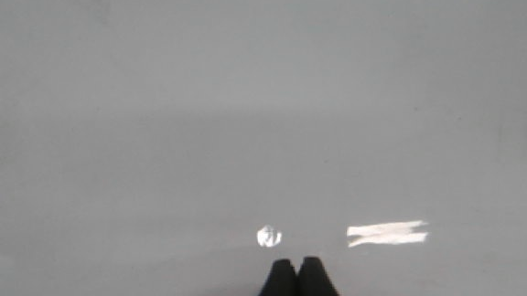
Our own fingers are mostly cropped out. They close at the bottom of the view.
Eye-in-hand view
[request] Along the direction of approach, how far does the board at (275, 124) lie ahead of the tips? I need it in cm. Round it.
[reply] about 4 cm
